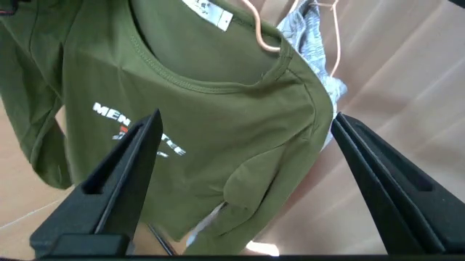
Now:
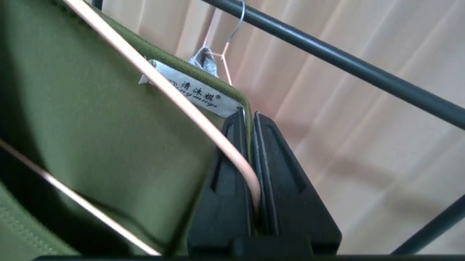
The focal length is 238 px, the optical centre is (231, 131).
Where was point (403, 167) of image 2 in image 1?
out of view
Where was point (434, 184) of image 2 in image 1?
out of view
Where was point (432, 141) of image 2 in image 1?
out of view
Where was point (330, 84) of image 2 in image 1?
[452, 54]
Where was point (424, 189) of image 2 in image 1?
out of view
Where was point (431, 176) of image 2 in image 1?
out of view
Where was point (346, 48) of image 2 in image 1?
out of view
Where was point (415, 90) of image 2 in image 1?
out of view
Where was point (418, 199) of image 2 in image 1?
out of view
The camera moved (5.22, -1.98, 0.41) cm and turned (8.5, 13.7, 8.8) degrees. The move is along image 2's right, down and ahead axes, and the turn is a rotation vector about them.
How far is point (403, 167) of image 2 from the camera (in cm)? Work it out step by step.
In image 1: out of view, so can't triangulate
Estimated depth ≈ 58.9 cm
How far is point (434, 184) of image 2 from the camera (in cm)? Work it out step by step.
In image 1: out of view, so can't triangulate
Estimated depth ≈ 57.5 cm
